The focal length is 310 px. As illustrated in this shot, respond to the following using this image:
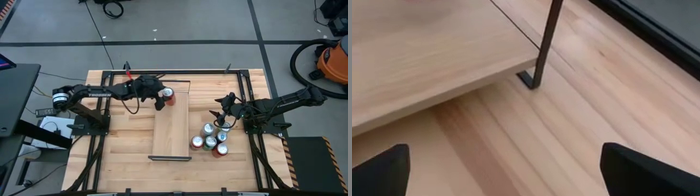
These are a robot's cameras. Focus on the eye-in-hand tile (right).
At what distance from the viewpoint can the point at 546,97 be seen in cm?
33.0

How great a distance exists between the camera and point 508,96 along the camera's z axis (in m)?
0.323

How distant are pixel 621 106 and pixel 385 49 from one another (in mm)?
243

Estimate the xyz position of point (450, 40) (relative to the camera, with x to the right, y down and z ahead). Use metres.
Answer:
(-0.075, -0.057, 0.304)

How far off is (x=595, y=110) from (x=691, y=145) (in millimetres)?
92

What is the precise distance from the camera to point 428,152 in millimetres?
267

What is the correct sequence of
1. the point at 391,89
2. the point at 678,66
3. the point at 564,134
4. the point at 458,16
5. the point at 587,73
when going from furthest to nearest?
1. the point at 678,66
2. the point at 587,73
3. the point at 458,16
4. the point at 564,134
5. the point at 391,89

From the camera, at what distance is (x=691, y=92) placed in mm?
362

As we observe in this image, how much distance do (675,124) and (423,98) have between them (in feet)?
0.807

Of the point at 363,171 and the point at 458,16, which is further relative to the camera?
the point at 458,16

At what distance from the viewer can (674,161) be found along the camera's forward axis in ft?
0.984

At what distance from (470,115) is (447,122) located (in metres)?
0.023

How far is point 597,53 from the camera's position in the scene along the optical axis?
386mm

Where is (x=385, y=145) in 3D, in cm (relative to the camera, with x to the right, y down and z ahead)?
(-12.7, 4.3, 26.4)

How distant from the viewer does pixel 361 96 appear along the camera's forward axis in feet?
0.809

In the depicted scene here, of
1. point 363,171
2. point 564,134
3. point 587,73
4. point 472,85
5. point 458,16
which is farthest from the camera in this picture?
point 587,73

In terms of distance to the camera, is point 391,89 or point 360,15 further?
point 360,15

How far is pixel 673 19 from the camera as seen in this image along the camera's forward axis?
1.919 meters

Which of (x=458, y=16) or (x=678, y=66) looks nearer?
(x=458, y=16)

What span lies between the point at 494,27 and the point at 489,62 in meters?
0.054

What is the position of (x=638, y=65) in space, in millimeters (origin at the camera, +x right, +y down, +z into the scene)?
(128, -37, 381)

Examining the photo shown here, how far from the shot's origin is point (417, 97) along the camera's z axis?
254 mm

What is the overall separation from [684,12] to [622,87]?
1886mm
